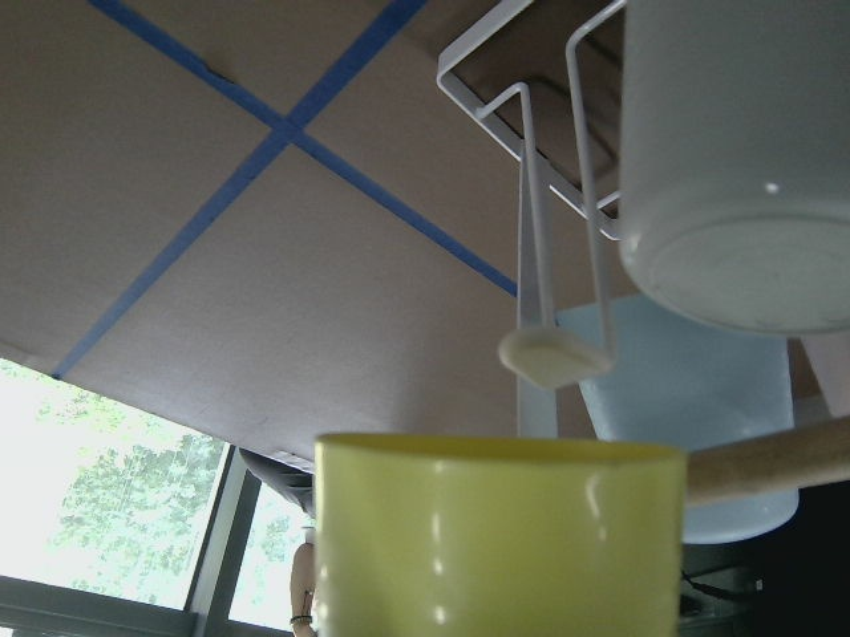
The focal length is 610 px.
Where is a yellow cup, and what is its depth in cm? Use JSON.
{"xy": [449, 536], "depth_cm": 10.6}
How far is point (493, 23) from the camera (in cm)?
23.4
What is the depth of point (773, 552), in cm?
52.3
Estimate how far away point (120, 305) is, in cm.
43.9
